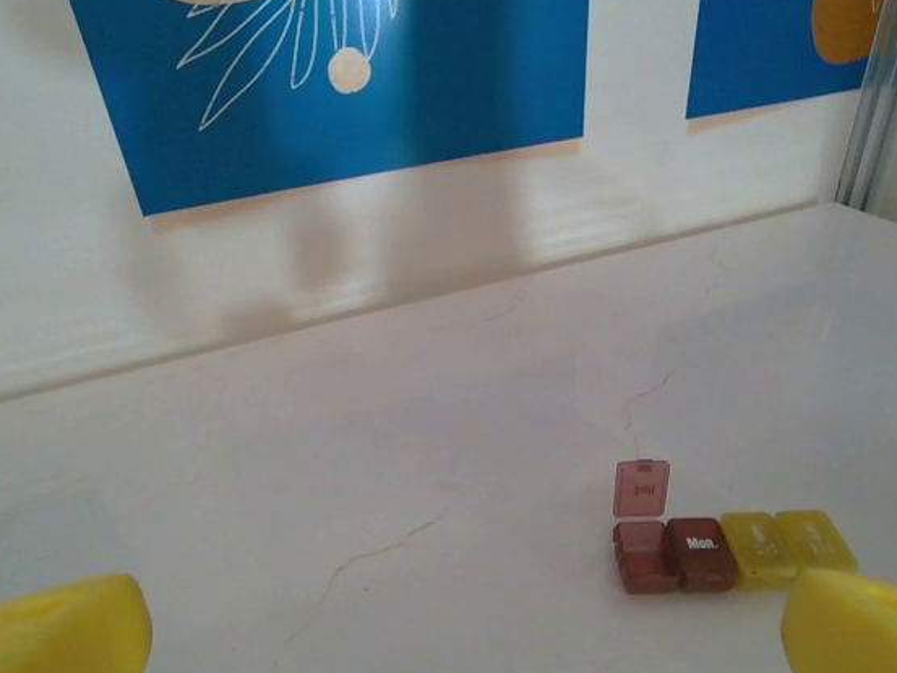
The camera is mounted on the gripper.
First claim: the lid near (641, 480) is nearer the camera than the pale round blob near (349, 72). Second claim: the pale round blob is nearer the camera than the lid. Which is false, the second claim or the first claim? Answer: The second claim.
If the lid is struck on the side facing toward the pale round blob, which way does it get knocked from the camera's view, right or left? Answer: Right.
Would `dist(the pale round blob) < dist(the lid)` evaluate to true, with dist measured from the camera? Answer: No.
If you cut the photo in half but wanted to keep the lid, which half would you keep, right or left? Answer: Right.
